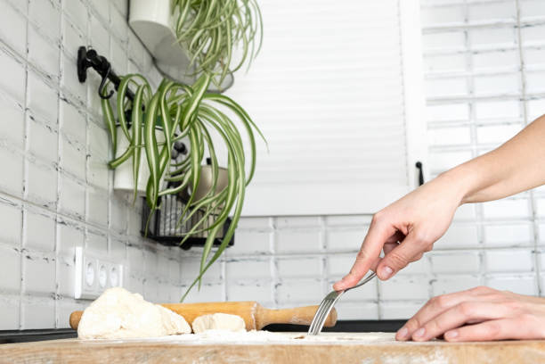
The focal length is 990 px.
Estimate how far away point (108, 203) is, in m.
1.832
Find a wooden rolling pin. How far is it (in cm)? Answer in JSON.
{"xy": [241, 310], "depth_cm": 152.6}
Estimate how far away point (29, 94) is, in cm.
152.8
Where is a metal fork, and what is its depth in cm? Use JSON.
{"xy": [329, 306], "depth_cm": 142.9}
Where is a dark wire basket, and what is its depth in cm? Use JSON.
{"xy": [172, 226], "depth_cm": 200.4}
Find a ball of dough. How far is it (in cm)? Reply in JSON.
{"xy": [128, 318], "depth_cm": 135.9}
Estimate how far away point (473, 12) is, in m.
2.496
